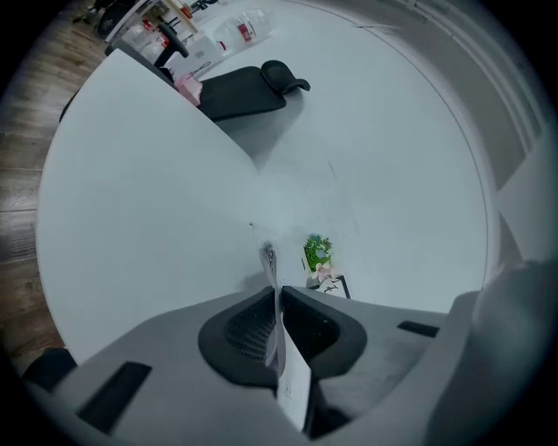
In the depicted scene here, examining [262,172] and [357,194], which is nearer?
[357,194]

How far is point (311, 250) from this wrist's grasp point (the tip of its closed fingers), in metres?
0.37

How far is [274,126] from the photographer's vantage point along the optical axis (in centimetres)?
56.8

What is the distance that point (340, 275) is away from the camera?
53.4 cm

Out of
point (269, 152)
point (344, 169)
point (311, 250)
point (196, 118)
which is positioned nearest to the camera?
point (196, 118)

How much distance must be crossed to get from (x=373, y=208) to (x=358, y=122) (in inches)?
16.54

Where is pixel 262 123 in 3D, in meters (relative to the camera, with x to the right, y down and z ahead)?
(-0.080, -0.513, 0.579)

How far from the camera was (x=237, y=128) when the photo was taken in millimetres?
609

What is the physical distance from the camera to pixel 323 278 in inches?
15.39

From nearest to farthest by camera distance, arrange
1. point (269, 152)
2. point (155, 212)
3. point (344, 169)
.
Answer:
point (155, 212) → point (344, 169) → point (269, 152)

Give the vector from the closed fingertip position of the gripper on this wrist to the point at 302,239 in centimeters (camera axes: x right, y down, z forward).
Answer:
(10.0, 2.2, 45.9)

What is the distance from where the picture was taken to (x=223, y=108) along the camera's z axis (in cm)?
40.3

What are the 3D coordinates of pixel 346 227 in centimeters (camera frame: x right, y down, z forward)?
(29.4, 2.1, 53.0)

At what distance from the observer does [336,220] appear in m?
0.54

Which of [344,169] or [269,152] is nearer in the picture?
[344,169]

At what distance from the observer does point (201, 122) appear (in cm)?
24.5

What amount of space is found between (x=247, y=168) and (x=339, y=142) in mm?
427

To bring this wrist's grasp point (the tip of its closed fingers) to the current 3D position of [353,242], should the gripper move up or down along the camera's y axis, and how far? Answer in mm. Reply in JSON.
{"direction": "down", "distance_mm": 33}

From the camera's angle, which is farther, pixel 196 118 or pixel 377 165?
pixel 377 165

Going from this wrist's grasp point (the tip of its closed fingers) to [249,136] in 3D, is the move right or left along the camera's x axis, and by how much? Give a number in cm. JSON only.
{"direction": "left", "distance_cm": 15.5}

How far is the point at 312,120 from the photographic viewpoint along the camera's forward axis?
1.728 feet

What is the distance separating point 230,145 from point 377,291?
0.88 meters

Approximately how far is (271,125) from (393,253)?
2.787ft

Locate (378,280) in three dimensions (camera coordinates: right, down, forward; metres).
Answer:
(0.478, 0.278, 0.508)

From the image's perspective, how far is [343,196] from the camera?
0.53 m

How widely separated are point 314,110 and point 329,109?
0.242ft

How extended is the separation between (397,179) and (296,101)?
24.47 inches
